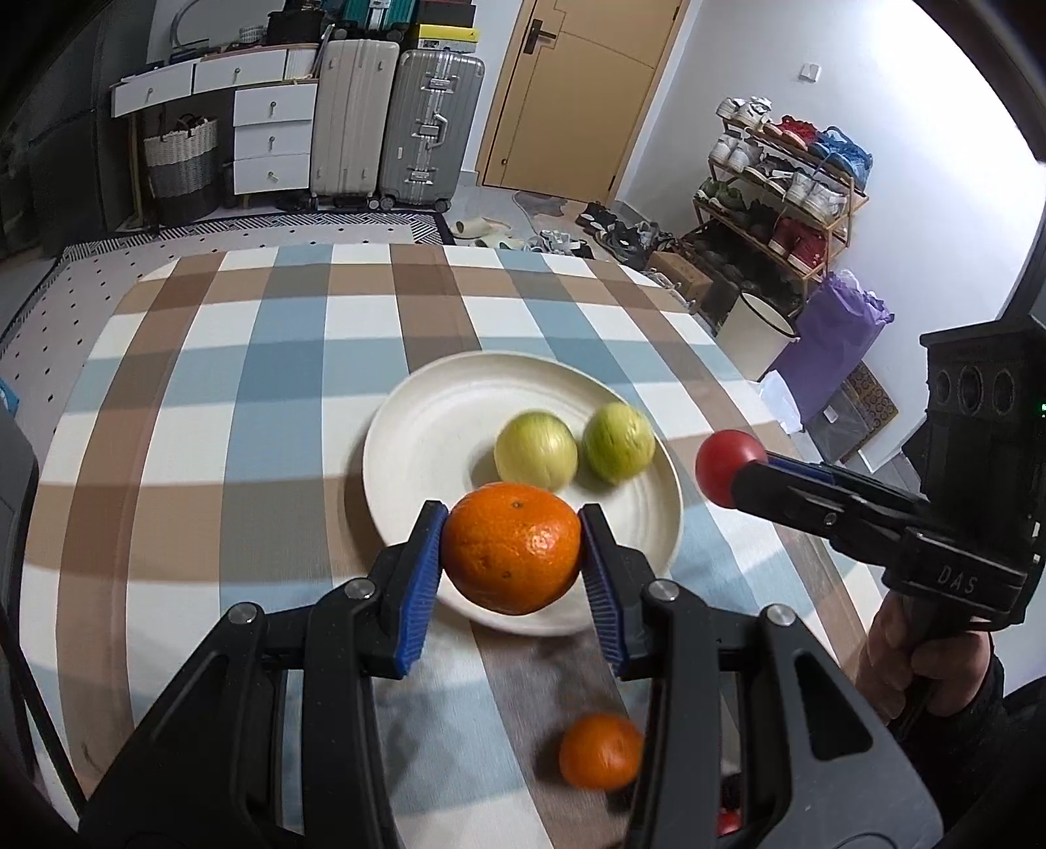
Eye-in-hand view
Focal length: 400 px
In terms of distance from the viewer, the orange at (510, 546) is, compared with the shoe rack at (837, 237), closer.
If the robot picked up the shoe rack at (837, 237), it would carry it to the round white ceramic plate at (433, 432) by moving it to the left in the frame.
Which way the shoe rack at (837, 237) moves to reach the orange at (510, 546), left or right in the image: left.
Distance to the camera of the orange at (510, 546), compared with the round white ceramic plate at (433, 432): closer.
